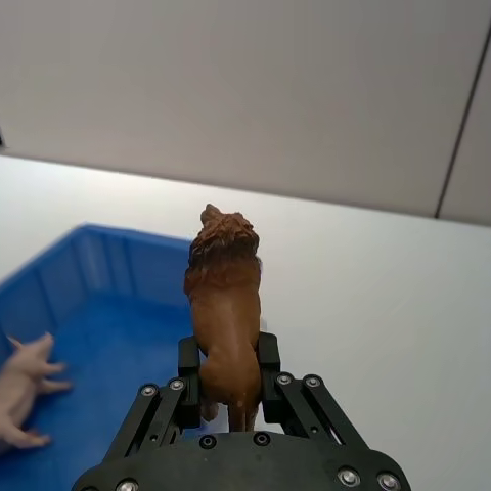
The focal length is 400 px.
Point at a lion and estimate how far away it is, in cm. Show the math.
Location: (223, 297)
Opposite edges: (221, 402), (223, 213)
Span in pixels = √((223 - 221)² + (402 - 213)²) = 189 px
Real span ≈ 7.6 cm
Distance from the camera = focal length × real span / span in pixels = 400 × 7.6 / 189 = 16.1 cm
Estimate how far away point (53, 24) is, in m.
0.577
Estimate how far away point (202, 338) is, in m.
0.160
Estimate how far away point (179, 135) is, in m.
0.598
